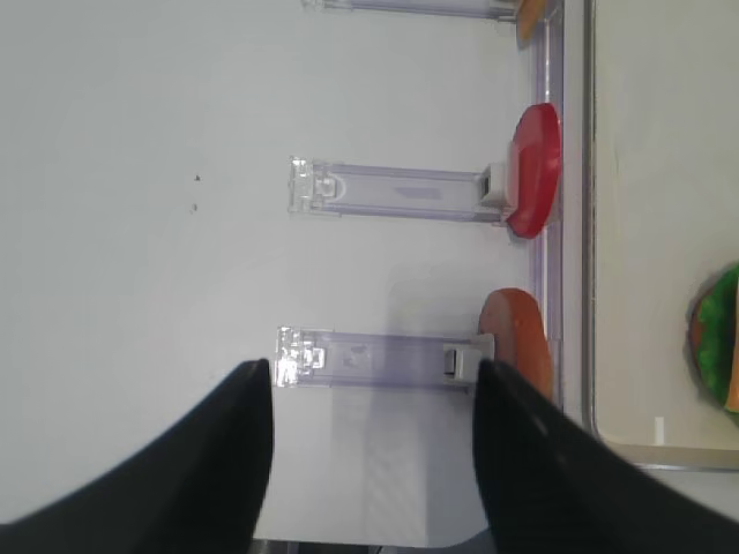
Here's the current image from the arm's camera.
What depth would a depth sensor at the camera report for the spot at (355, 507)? Somewhere near 35.4 centimetres.
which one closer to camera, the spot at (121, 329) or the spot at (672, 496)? Should be the spot at (672, 496).
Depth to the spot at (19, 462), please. 34.8 centimetres or so.
